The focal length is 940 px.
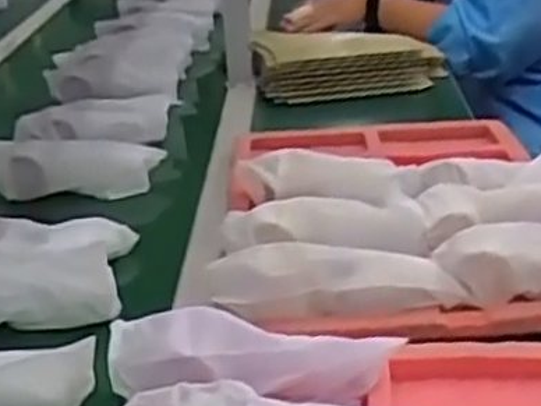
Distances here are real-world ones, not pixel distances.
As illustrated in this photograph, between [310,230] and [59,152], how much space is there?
38.4cm

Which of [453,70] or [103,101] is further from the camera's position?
[453,70]

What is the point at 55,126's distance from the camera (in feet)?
3.752

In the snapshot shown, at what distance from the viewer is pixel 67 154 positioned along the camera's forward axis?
3.525ft

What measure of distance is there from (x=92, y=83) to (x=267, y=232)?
0.543m

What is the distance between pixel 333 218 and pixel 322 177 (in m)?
0.094

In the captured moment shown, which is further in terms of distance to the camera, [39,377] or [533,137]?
[533,137]

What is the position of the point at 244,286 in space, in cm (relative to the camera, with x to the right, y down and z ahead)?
(-2.0, 6.5, 73.4)

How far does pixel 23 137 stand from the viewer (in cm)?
112.7

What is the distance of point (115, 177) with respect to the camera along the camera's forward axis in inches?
41.20

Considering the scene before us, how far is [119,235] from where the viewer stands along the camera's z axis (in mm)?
917

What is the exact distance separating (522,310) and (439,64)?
0.708 meters

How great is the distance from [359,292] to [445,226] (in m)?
0.117

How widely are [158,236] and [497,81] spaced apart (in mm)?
690

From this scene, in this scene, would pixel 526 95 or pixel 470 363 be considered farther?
pixel 526 95

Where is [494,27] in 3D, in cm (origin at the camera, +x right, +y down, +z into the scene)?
(34.4, -27.1, 144.0)

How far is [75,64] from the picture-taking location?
1.377 m

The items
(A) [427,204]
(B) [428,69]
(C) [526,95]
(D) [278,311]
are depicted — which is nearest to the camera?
(D) [278,311]

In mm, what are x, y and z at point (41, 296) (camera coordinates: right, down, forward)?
(-188, 77, 789)

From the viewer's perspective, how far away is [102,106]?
1188 mm

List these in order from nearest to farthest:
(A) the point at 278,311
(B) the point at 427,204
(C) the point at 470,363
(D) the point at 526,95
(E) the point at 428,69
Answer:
(C) the point at 470,363
(A) the point at 278,311
(B) the point at 427,204
(E) the point at 428,69
(D) the point at 526,95

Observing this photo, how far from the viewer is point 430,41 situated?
140.0 centimetres

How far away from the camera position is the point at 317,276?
2.438 feet
